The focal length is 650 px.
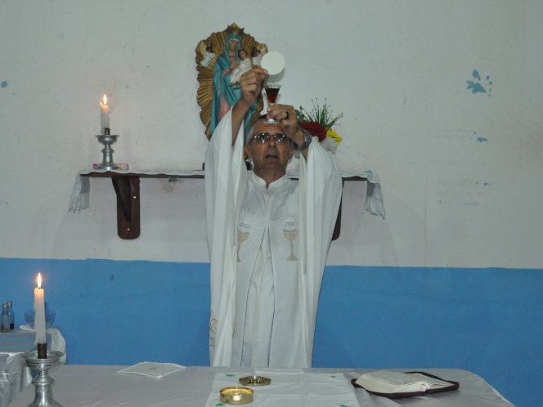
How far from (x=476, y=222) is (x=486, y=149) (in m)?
0.42

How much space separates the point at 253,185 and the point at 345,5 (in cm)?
125

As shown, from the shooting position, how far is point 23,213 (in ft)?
12.1

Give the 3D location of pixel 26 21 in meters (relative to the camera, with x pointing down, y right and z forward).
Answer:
(-1.02, -1.38, 3.65)

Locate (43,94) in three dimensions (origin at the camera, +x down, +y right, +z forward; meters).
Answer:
(-0.62, -1.29, 3.67)

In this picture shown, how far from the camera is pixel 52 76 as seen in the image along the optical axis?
3662 mm

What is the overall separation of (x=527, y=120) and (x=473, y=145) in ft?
1.12

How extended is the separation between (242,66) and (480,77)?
1374mm

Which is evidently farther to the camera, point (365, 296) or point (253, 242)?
point (365, 296)

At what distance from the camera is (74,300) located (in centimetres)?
369

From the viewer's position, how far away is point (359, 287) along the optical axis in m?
3.73

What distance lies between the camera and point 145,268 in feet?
12.1

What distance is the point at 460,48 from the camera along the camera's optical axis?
3.71 metres

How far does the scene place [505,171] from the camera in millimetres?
3752

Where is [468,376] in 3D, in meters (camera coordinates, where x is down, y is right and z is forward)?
(0.55, 0.63, 2.07)

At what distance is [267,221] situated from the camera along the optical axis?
311 cm

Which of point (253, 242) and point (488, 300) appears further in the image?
point (488, 300)

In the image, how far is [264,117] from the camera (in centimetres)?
318

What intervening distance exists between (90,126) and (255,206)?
3.88ft

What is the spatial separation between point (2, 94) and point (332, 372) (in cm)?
260

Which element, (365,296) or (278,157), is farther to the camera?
(365,296)
